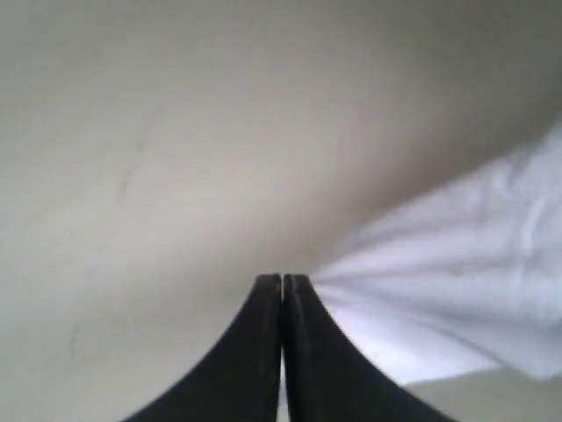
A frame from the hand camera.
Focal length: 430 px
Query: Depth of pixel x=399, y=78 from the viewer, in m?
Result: 0.198 metres.
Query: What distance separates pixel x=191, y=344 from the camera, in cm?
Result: 26.8 centimetres.
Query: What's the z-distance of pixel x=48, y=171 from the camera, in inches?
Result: 10.8 inches.
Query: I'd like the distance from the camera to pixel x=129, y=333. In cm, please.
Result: 28.2 centimetres.
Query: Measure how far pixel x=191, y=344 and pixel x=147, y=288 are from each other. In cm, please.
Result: 4.4 centimetres.
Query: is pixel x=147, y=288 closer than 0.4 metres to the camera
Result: Yes.
